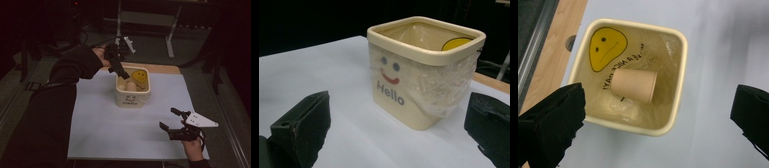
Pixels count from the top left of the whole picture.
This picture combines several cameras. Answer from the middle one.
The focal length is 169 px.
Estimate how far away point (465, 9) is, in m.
1.82
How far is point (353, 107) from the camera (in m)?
0.35
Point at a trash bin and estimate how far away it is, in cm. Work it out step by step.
Position in the image: (397, 106)
Edge pixels: (370, 61), (469, 85)
Size in pixels = √((469 - 370)² + (85 - 61)²) = 102 px
Physical size ≈ 17.4 cm
Distance = focal length × physical size / size in pixels = 169 × 17.4 / 102 = 28.8 cm
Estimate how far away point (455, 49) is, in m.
0.22
